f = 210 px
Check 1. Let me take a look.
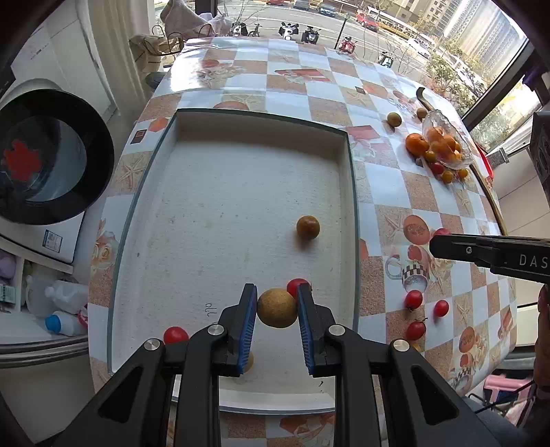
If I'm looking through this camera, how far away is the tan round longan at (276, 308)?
It's about 114 millimetres away.
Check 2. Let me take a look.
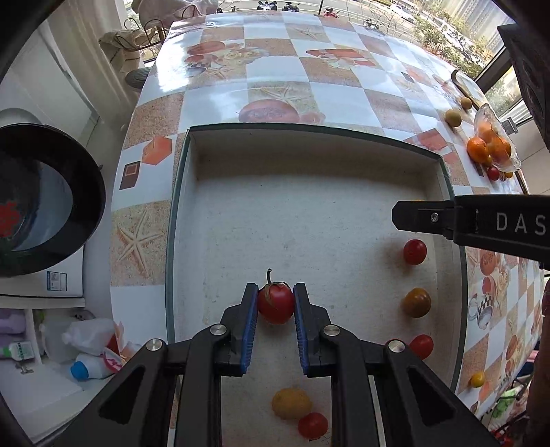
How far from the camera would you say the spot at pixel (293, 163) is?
Roughly 156 millimetres from the viewpoint.
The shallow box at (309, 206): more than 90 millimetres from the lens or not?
Yes
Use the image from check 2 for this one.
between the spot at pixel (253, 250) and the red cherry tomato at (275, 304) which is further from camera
The spot at pixel (253, 250) is more distant.
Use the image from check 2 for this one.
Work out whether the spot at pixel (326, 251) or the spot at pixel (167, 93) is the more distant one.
It would be the spot at pixel (167, 93).
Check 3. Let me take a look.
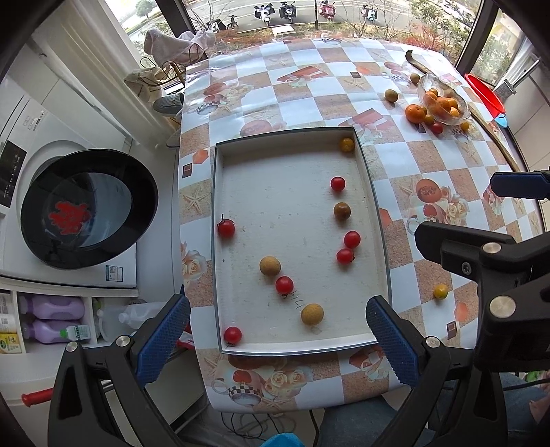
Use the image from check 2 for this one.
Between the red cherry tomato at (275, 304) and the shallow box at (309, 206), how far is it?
Around 74 millimetres.
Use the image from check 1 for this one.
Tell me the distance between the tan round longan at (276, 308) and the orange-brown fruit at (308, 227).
Best guess: 95 millimetres.
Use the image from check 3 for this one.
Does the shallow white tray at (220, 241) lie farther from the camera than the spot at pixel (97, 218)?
No
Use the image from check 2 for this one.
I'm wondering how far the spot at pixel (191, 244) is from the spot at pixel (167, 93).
Best guess: 174 millimetres.
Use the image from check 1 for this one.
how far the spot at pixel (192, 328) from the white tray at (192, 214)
I get 110 millimetres.
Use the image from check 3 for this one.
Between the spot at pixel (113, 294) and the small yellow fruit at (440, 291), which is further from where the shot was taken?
The spot at pixel (113, 294) is farther.
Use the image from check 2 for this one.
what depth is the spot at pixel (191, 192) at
That's 136 millimetres.
